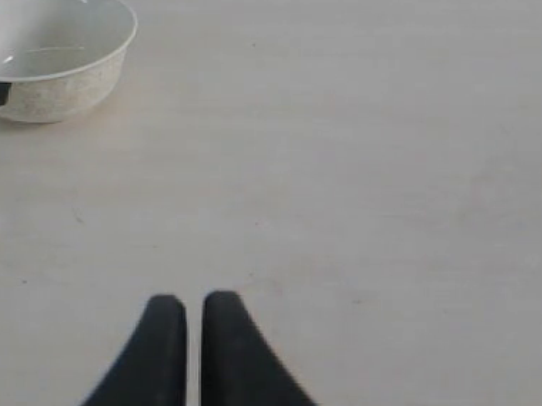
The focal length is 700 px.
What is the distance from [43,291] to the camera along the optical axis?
1.124 ft

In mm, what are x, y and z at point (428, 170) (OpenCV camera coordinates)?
(91, -19, 420)

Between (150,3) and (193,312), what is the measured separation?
20.70 inches

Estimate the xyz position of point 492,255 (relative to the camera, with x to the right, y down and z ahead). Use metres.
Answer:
(0.110, 0.026, 0.370)

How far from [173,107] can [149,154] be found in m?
0.053

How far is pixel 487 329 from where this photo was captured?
334 mm

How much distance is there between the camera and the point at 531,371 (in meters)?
0.319

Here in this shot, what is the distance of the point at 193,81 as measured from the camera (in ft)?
1.612

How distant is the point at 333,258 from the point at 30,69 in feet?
0.851

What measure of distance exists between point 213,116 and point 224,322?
1.194 feet

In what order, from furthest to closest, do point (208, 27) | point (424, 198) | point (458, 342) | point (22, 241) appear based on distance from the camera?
1. point (208, 27)
2. point (424, 198)
3. point (22, 241)
4. point (458, 342)

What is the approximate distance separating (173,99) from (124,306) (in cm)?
18.4

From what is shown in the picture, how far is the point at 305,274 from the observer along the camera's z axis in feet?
1.168

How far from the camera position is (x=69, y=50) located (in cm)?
48.4

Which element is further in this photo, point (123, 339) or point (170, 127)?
point (170, 127)

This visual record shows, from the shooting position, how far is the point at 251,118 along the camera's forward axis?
1.501 ft

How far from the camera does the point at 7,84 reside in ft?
1.289

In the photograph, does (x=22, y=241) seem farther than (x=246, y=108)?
No

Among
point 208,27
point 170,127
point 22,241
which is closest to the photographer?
point 22,241

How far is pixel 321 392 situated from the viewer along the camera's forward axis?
30.6 cm

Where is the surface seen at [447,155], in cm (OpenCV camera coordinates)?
(10.4, -2.8, 43.1)

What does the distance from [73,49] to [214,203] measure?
0.178 metres

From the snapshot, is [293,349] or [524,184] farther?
[524,184]
